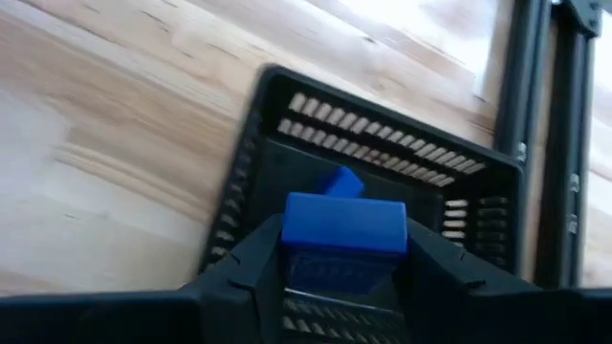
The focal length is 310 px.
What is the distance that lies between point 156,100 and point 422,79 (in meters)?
0.182

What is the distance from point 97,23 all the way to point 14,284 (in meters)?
0.138

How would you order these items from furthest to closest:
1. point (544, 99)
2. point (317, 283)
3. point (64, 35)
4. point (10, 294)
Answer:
point (544, 99) → point (64, 35) → point (10, 294) → point (317, 283)

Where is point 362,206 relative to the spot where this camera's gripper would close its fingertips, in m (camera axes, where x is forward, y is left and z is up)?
(-0.021, -0.004, 0.008)

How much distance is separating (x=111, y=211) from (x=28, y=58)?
3.53 inches

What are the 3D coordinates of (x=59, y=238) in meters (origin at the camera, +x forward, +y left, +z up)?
(0.146, 0.121, -0.032)

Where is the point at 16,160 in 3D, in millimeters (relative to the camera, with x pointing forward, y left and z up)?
(147, 142, 5)

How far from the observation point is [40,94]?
6.10 inches

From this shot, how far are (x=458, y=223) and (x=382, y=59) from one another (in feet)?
0.409

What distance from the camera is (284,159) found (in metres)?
0.183

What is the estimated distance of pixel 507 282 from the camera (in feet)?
0.203

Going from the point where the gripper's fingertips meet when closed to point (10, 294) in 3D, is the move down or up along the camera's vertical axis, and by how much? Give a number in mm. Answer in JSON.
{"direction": "down", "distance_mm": 36}

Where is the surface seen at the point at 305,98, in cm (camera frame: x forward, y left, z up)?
(15.0, 0.3, 3.5)

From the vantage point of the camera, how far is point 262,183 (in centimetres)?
17.7

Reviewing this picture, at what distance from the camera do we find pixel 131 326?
0.036 metres

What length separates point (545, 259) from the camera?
22.2 cm

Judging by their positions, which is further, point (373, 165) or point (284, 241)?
point (373, 165)

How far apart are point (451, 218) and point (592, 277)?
0.486ft

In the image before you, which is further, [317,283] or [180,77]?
[180,77]

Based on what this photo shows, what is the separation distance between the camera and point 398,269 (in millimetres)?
90

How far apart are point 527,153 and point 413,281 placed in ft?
0.647

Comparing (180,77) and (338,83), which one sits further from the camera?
(338,83)

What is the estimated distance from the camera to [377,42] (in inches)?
8.89

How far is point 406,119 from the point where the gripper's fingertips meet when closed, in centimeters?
7.2

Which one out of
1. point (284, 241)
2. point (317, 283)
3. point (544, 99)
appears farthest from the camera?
point (544, 99)

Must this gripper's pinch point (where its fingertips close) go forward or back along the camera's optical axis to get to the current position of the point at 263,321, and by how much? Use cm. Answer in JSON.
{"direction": "back", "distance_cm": 4.1}

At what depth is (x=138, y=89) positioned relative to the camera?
0.170 metres
